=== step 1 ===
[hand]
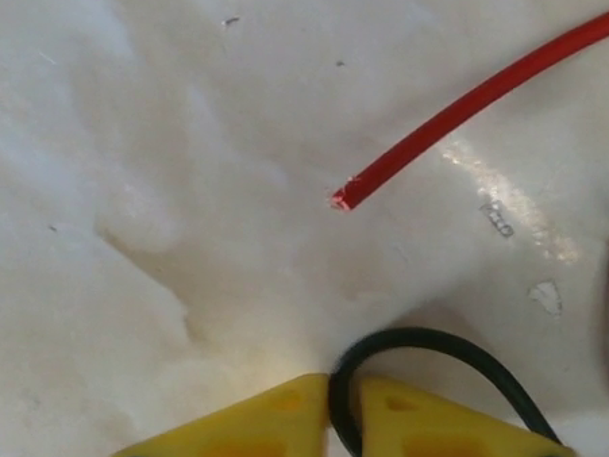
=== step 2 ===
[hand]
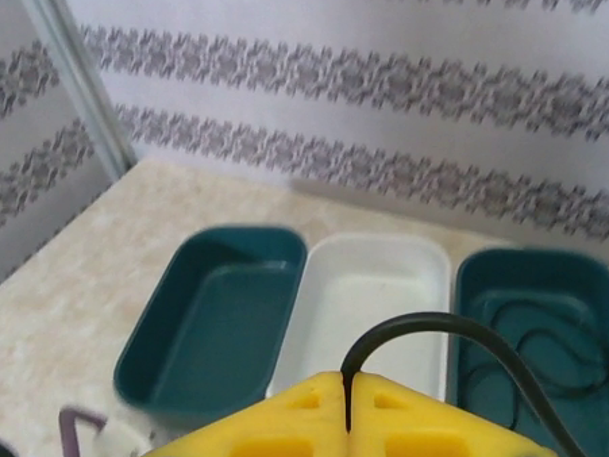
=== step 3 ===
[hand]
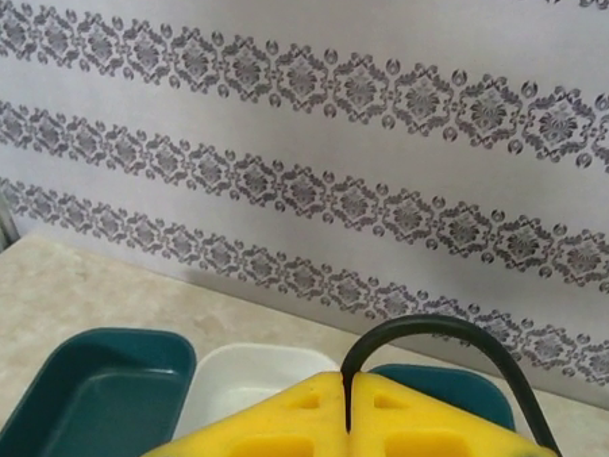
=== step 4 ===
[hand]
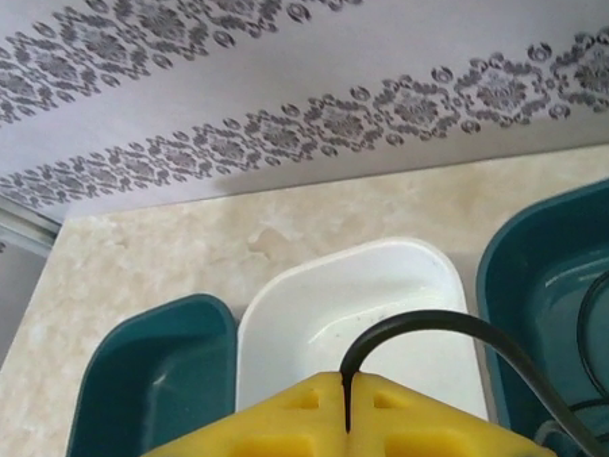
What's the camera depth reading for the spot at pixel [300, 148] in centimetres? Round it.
44
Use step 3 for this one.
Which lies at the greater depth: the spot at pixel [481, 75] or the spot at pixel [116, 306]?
spot at pixel [116, 306]
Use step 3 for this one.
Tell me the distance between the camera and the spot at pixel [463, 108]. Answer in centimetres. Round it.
46
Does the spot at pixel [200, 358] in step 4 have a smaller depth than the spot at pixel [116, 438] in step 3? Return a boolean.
True
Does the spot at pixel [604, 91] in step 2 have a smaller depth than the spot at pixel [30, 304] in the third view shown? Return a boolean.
True
